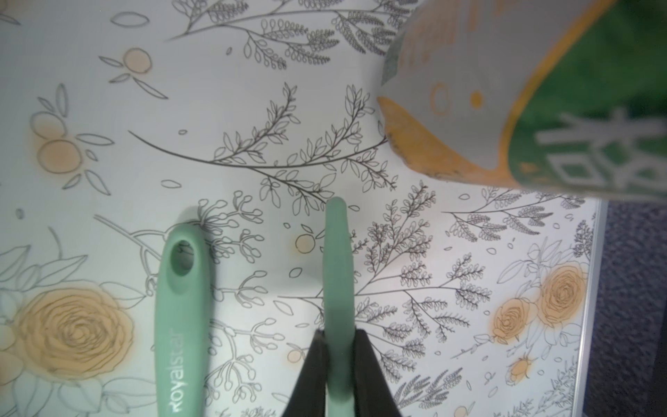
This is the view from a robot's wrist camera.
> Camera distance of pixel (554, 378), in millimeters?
approx. 168 mm
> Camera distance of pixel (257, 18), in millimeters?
approx. 93 mm
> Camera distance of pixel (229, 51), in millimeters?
approx. 93 mm
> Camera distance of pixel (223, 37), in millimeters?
approx. 91 mm
